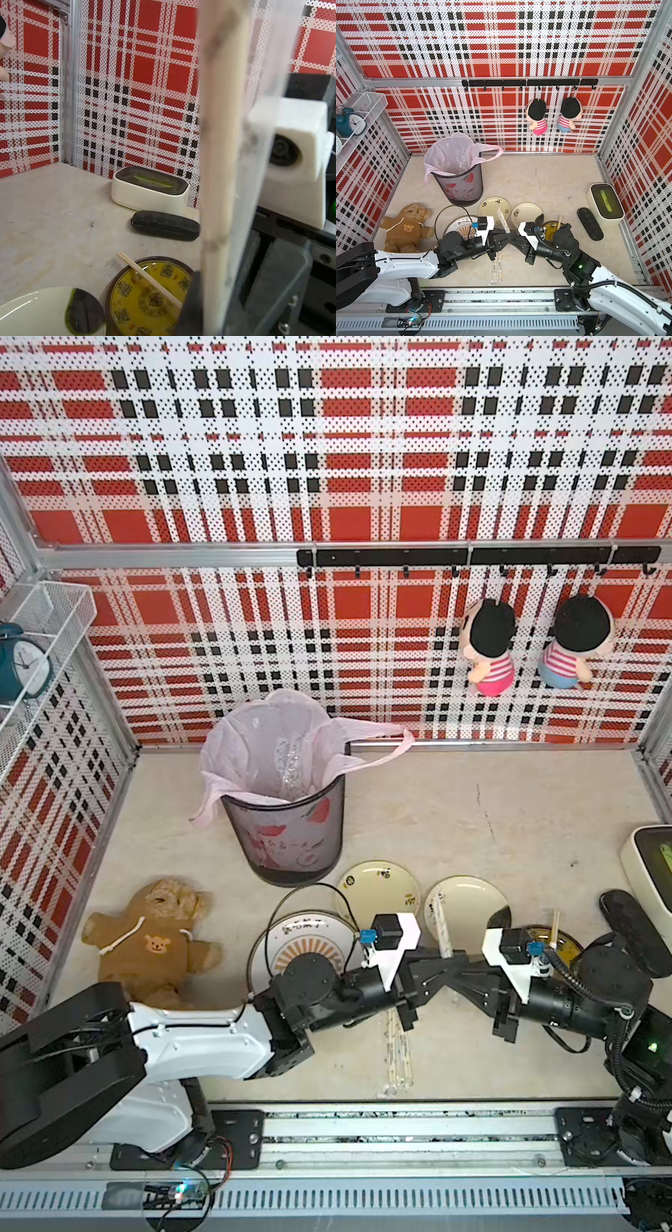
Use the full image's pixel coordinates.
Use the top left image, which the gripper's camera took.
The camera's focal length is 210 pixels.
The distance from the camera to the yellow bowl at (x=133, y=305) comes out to 0.338 m.
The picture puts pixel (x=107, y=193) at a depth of 0.631 m.
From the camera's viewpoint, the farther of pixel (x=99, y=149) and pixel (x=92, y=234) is pixel (x=99, y=149).
